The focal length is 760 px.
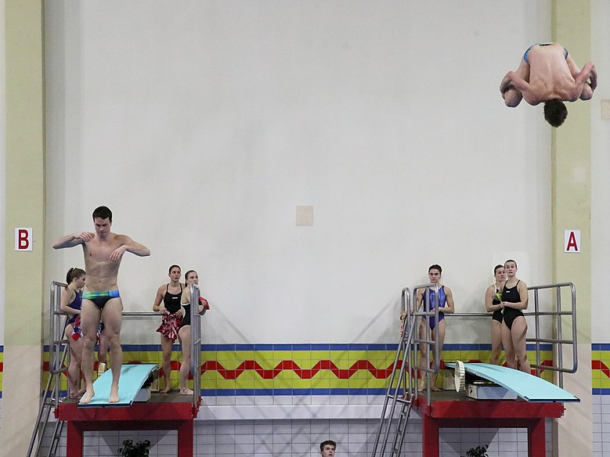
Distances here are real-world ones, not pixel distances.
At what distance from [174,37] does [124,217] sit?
2355mm

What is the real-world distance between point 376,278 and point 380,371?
1.15 meters

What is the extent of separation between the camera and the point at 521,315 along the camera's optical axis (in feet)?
29.0

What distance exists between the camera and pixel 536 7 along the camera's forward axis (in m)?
9.78

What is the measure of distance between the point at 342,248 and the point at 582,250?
9.79ft

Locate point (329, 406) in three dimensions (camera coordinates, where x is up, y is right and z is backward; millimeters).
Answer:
(-2179, 297, -9281)

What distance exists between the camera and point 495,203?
963 cm

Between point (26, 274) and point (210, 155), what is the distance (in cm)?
264

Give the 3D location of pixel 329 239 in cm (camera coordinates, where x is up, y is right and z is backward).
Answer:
(-13, 30, -951)

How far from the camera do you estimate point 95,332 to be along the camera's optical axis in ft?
23.6

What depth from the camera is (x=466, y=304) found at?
950 cm

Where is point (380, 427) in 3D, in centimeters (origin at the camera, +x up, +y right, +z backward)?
(-227, 86, -865)

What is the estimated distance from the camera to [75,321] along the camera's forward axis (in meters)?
8.45

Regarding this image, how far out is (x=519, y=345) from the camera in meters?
8.70

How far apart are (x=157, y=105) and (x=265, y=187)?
1695mm

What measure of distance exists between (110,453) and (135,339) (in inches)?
54.7

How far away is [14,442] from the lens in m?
8.93

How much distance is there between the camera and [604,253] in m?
9.53
